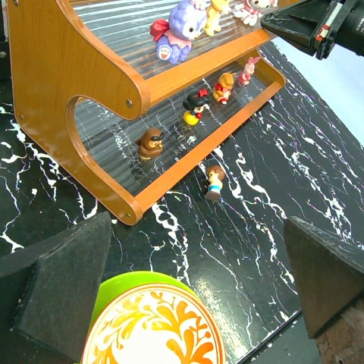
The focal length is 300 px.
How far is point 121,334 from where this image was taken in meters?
0.261

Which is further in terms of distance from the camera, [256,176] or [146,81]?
[256,176]

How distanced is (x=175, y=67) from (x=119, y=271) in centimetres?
21.2

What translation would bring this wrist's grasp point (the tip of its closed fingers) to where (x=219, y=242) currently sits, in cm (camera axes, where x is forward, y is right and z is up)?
(23.1, 4.0, -5.7)

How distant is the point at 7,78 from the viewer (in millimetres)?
396

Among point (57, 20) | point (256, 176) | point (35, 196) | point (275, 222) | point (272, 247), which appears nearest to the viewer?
point (57, 20)

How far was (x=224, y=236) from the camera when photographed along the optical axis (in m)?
0.388

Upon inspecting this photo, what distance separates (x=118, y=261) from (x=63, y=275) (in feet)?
0.757

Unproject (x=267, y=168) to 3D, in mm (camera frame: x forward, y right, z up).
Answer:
(497, 146, 23)

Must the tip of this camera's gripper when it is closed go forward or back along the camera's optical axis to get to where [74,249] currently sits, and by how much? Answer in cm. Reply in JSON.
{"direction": "back", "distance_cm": 4.3}

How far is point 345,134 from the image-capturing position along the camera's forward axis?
678mm

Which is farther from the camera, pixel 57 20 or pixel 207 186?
pixel 207 186

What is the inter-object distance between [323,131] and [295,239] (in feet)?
1.944

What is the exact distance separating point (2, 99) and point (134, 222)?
227 mm

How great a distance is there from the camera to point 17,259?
0.088 m

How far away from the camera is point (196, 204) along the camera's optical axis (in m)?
0.400

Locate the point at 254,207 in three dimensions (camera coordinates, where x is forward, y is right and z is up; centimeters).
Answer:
(43.7, 10.9, -3.8)

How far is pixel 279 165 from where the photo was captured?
1.686ft

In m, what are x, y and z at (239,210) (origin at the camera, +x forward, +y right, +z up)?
(0.423, 0.084, -0.041)

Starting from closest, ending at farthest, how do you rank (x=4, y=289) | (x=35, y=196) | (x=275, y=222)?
(x=4, y=289), (x=35, y=196), (x=275, y=222)

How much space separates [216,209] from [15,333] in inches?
13.60

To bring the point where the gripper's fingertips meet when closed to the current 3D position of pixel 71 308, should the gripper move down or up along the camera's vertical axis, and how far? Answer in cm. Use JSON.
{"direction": "down", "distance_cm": 2.3}

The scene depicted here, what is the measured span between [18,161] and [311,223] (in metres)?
0.420

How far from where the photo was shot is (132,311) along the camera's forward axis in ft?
0.864

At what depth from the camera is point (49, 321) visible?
8.9 cm

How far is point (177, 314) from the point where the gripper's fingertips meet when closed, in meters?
0.163

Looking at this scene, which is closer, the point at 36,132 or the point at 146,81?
the point at 146,81
